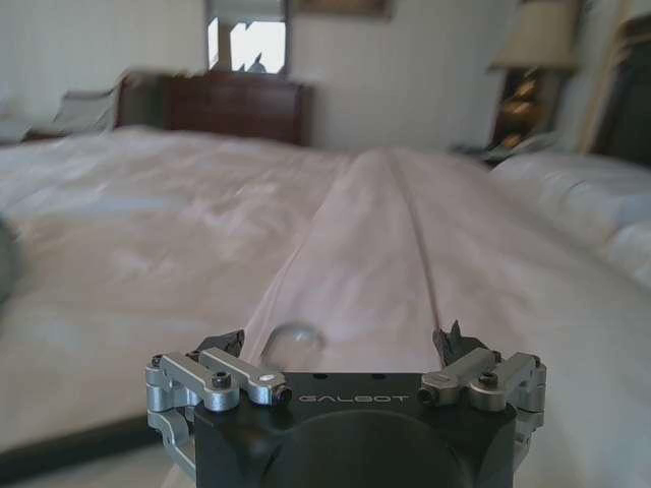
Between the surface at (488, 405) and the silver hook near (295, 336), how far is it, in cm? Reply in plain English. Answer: The vector from the silver hook near (295, 336) to the surface at (488, 405) has a length of 30.2 centimeters.
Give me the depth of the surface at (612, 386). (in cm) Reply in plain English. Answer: Looking through the camera, the surface at (612, 386) is about 31.8 centimeters away.
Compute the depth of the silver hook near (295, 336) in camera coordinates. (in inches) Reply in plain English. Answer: The camera sees the silver hook near (295, 336) at a depth of 16.2 inches.
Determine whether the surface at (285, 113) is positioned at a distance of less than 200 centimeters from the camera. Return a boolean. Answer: false
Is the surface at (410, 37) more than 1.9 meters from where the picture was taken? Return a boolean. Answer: true
